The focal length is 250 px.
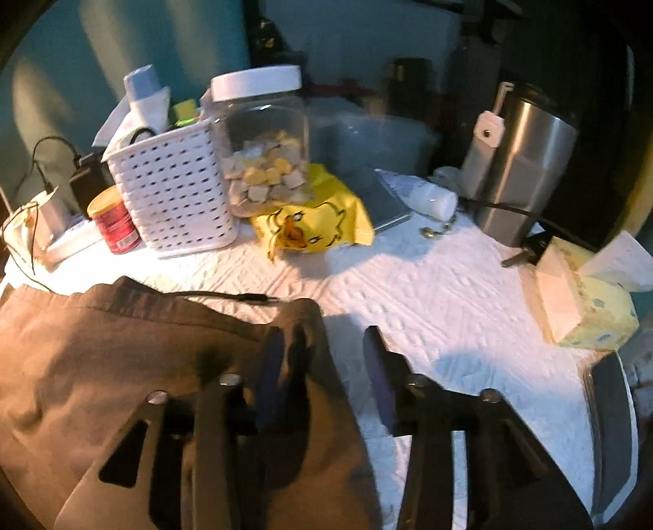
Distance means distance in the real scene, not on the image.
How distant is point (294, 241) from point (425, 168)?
28.0 centimetres

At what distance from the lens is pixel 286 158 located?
0.166 m

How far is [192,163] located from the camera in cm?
15.1

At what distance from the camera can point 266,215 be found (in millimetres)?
182

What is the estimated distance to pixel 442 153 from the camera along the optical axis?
0.324 meters

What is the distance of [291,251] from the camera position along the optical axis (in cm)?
20.4

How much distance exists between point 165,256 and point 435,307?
0.233 meters

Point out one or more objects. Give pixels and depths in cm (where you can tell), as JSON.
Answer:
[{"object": "steel tumbler", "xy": [518, 163], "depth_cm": 15.9}, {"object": "white basket", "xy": [172, 188], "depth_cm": 15.9}, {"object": "clear jar", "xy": [261, 147]}, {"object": "yellow packet", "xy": [314, 220], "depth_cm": 17.9}]

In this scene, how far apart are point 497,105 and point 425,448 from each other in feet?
0.793

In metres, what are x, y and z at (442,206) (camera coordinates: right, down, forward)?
(0.113, -0.058, 0.216)

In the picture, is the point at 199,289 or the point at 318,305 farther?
the point at 199,289

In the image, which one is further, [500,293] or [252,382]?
[500,293]

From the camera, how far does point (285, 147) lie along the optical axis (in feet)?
0.529

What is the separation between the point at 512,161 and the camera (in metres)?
0.163

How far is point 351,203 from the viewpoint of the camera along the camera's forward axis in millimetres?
184

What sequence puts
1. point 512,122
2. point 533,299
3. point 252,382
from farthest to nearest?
point 533,299 > point 512,122 > point 252,382

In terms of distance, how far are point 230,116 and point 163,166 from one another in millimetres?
61

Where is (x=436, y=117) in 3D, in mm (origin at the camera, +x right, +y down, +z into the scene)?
(176, -231, 312)
